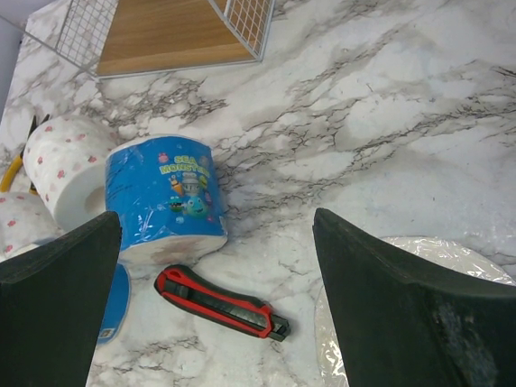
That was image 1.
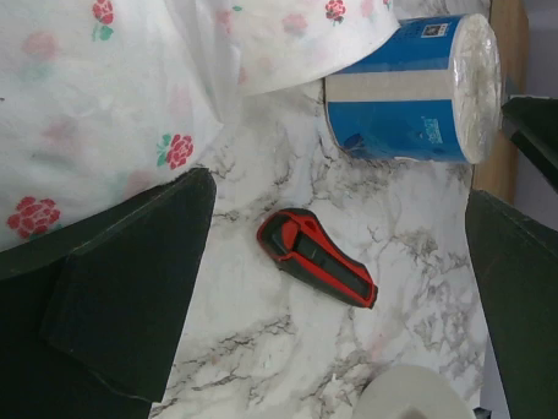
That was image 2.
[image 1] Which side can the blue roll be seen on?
left

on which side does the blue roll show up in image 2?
right

